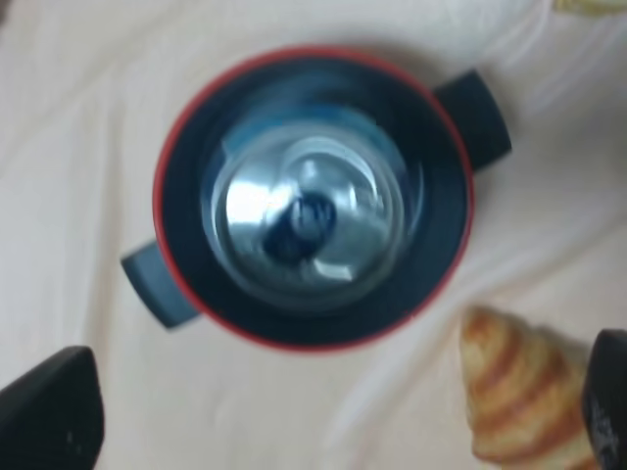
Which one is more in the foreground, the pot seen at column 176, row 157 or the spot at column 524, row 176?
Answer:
The pot seen at column 176, row 157
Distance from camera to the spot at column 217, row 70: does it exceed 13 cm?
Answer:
Yes
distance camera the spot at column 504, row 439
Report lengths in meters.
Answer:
Around 0.337 m
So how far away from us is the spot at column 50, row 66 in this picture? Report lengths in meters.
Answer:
Around 0.325 m
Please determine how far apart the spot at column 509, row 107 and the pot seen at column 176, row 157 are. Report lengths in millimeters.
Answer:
Around 185 mm
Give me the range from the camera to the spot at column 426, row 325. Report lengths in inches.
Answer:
Around 14.2 in
